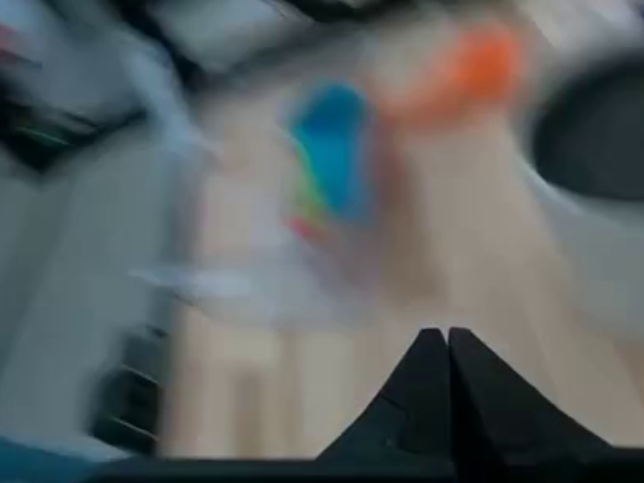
I'd like the distance from the camera to the spot at (529,148).
=> 25.7cm
Tell me the distance from the camera to the spot at (626,297).
=> 24.0cm
How far from the camera would you say the spot at (563,360) is?
=> 30.6cm
